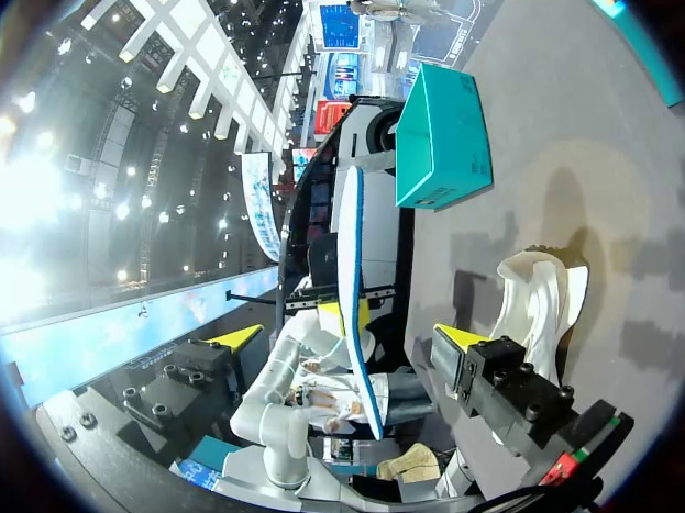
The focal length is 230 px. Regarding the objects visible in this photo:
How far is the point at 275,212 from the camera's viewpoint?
6677 millimetres

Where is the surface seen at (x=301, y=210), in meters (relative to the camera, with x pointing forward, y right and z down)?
(2.821, -0.505, -0.569)

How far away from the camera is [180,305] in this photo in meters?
4.996

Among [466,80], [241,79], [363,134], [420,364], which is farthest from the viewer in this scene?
[241,79]

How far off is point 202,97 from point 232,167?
2.535 metres

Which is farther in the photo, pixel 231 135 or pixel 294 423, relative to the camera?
pixel 231 135

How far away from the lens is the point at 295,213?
2.759 m

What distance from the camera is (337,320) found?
7.86 inches

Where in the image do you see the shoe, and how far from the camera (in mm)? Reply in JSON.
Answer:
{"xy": [537, 302], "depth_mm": 178}

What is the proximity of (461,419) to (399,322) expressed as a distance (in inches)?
96.02

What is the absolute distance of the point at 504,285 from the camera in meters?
0.351

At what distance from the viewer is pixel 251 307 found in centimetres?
668.1

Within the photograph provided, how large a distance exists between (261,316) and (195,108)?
647.7 cm

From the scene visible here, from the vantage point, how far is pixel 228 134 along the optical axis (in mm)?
5994

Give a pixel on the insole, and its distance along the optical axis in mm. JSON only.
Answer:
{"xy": [350, 246], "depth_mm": 160}

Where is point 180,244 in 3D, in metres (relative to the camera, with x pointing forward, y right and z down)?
(5.122, -4.294, -0.274)

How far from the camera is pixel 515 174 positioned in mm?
311

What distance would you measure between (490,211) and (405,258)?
2358mm

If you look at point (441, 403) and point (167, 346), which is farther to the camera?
point (167, 346)
